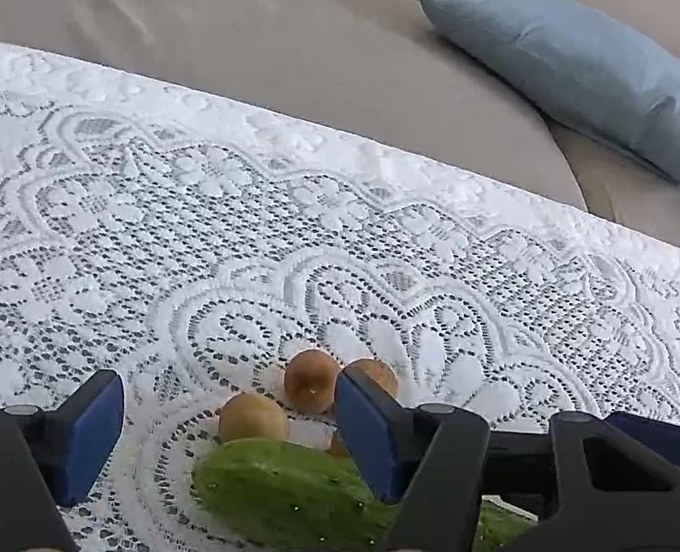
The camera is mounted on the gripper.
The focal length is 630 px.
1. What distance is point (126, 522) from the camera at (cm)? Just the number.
19.4
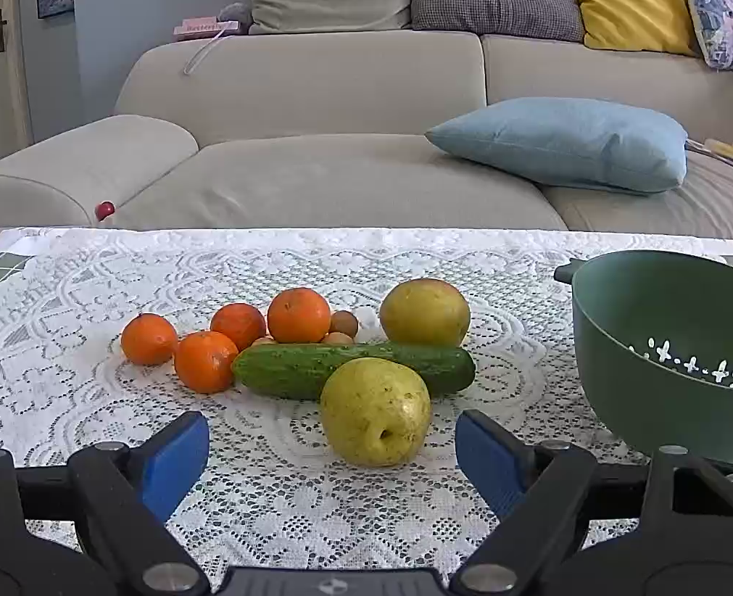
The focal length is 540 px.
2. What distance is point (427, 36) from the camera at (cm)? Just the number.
130.3
